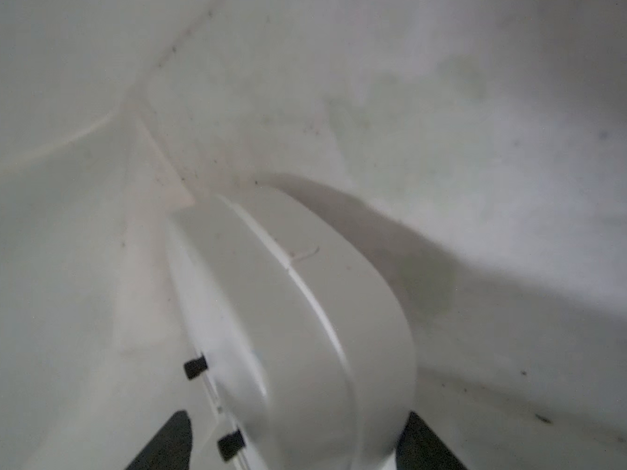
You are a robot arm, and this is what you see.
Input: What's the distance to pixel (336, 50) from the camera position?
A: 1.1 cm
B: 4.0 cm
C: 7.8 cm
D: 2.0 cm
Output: C: 7.8 cm
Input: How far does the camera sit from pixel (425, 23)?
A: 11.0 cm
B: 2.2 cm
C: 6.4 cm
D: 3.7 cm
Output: C: 6.4 cm
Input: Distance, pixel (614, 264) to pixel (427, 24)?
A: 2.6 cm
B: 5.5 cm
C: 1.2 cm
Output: B: 5.5 cm
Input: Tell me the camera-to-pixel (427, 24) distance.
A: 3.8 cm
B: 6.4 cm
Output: B: 6.4 cm
